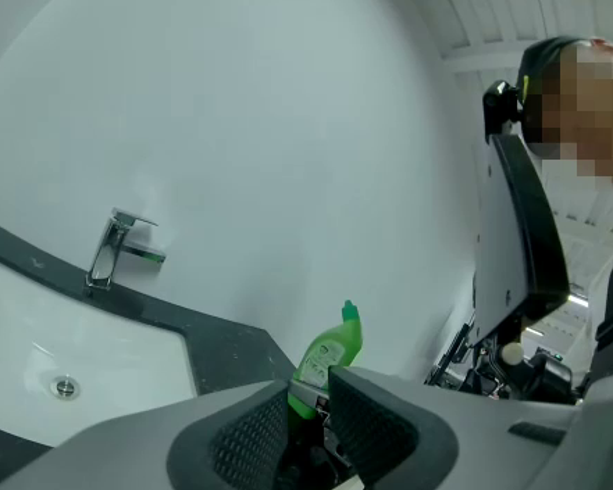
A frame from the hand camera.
distance camera to the spot at pixel column 452, row 113 (centimetres) = 117.5
more remote of the spot at pixel column 191, row 156 and the spot at pixel column 313, row 457 = spot at pixel column 191, row 156
sensor-to-spot at pixel column 384, row 122 distance (centimetres) = 80.4
the spot at pixel column 451, row 132 vs the spot at pixel column 409, row 136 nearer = spot at pixel column 409, row 136
the spot at pixel column 191, row 156 → the spot at pixel column 384, row 122 length (centimetres) = 75.3
the spot at pixel column 267, row 365 camera range (centimetres) = 44.7
3D dist the spot at pixel column 313, row 457 to the spot at pixel column 452, row 113 (centimetres) = 186.5
estimated 3D distance, the spot at pixel column 267, row 365 to the spot at pixel column 409, row 136 (centimetres) = 112.1
